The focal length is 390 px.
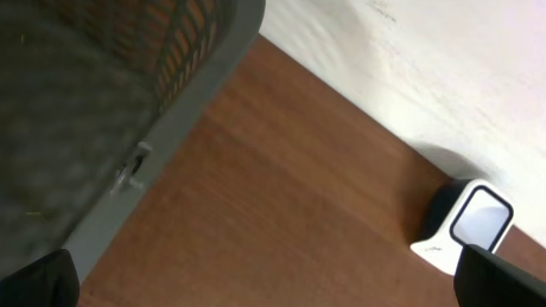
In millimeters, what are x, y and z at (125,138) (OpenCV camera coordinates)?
(-167, -18, 432)

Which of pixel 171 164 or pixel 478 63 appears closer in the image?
pixel 478 63

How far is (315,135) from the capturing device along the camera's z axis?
560mm

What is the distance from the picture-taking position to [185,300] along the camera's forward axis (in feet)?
1.49

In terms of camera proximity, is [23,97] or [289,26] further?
[289,26]

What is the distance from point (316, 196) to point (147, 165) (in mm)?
370

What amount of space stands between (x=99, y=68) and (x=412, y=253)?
49.1 centimetres

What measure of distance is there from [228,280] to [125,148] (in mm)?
200

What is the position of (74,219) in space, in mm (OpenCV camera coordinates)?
(-207, 69, 400)

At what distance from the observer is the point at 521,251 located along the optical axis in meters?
0.64

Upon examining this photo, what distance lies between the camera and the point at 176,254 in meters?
0.46

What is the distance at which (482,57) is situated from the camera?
41.2 centimetres

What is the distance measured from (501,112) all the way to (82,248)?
47.0 centimetres

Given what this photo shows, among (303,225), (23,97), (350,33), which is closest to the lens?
(23,97)

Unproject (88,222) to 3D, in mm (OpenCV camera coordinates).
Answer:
(-91, 34, 190)

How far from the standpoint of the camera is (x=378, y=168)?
58.4 cm

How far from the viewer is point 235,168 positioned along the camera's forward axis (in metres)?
0.51

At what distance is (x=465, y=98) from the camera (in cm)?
47.4

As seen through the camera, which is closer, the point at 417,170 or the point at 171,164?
the point at 171,164

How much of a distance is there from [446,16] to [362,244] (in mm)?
317

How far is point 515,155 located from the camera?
0.52 meters

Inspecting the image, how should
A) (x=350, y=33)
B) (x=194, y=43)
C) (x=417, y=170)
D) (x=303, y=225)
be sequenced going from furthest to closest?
(x=417, y=170)
(x=303, y=225)
(x=350, y=33)
(x=194, y=43)

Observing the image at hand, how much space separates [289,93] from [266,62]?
5.6 centimetres
